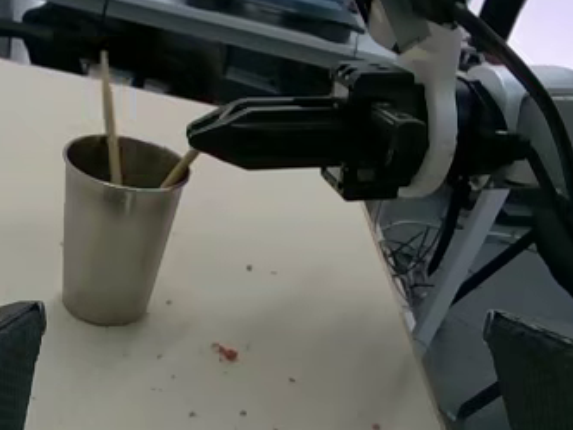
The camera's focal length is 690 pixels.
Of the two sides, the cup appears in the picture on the left.
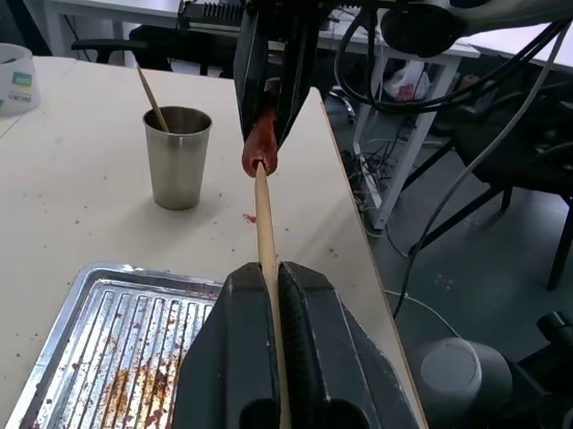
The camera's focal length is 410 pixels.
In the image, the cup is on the left.
